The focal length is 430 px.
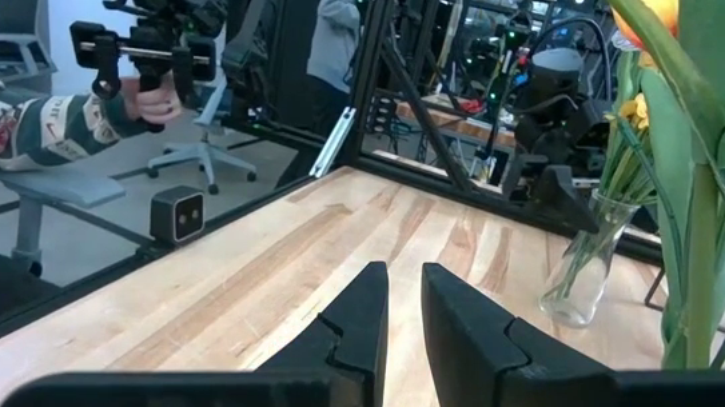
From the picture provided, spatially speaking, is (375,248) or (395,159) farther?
(395,159)

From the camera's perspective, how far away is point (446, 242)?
23.49 inches

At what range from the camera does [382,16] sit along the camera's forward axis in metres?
0.732

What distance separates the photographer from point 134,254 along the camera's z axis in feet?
1.341

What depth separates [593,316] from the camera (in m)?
0.488

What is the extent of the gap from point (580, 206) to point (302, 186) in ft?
1.304

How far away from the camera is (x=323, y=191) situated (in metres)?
0.668

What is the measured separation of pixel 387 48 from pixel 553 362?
0.738 m

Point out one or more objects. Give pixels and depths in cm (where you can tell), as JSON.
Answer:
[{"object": "clear glass vase", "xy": [582, 274]}, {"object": "wooden tabletop", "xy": [282, 274], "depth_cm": 43.3}]

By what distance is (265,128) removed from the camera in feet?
2.919

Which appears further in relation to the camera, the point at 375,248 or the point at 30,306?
the point at 375,248

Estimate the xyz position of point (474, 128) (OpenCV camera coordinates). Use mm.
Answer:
(441, -293, 1692)

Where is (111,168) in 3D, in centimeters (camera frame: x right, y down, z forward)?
(-149.6, -20.7, 260.8)

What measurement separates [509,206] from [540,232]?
68 millimetres

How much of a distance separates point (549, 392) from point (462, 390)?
3.0 centimetres

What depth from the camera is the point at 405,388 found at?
324 millimetres

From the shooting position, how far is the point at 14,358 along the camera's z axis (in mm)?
276
